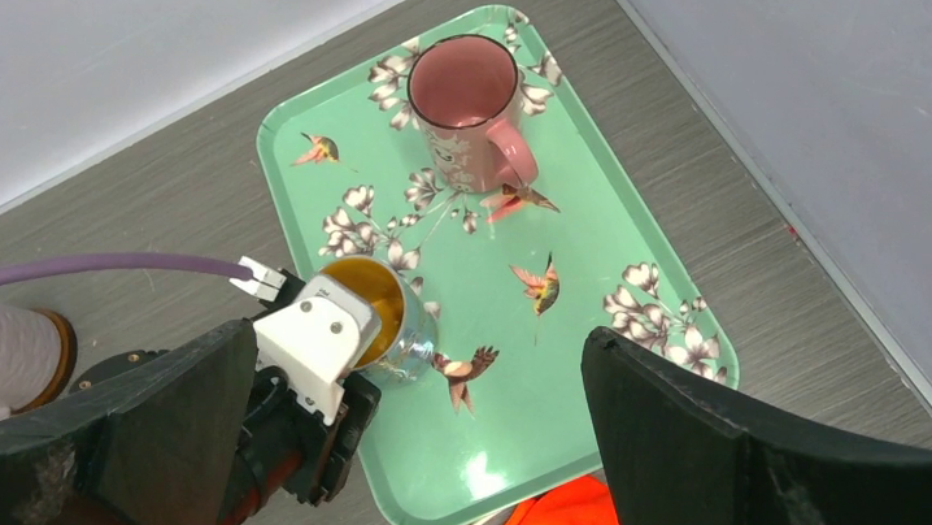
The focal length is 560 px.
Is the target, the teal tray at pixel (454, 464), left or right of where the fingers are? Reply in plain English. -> The teal tray is positioned to the gripper's right.
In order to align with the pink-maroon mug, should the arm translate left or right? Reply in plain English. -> Aligning the TCP with the pink-maroon mug requires a shift to the right.
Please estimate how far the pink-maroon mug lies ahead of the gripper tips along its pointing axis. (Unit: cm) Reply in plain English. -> Counting only the direction the gripper points, the pink-maroon mug is ahead of the jaw tips by 33.8 centimetres.
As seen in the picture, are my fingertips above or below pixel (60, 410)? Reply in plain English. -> The fingertips appear above pixel (60, 410) in the picture.
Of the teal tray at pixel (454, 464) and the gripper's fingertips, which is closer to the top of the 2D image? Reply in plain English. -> The gripper's fingertips are nearer the top of the 2D image than the teal tray at pixel (454, 464).
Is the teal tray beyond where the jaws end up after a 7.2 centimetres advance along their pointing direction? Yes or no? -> yes
